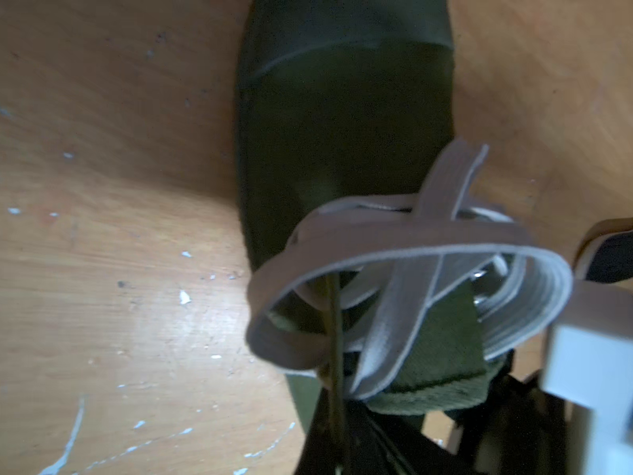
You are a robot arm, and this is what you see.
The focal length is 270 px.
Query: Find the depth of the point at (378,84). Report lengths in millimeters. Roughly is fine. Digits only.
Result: 118
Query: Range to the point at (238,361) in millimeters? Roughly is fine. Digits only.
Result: 158
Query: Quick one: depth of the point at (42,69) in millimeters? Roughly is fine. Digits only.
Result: 92
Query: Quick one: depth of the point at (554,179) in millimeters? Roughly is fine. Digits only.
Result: 222
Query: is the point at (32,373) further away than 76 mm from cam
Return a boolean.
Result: True
